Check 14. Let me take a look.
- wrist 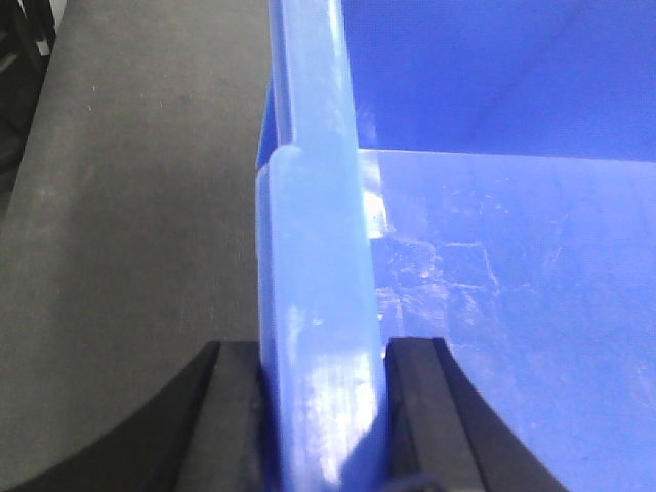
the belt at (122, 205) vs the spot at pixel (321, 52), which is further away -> The belt at (122, 205)
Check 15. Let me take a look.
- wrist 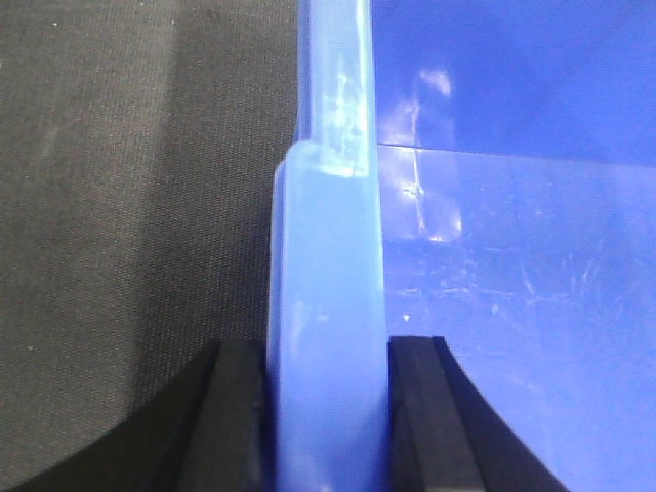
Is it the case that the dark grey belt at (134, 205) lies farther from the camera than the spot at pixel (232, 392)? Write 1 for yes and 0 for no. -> 1
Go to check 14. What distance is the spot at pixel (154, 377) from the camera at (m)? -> Approximately 0.438 m
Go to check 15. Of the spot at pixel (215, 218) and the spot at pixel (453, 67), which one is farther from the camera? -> The spot at pixel (215, 218)
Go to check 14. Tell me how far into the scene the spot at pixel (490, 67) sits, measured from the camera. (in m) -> Approximately 0.262 m
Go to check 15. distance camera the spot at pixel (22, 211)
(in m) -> Approximately 0.283 m
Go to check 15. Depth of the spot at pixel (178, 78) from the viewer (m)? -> Approximately 0.319 m
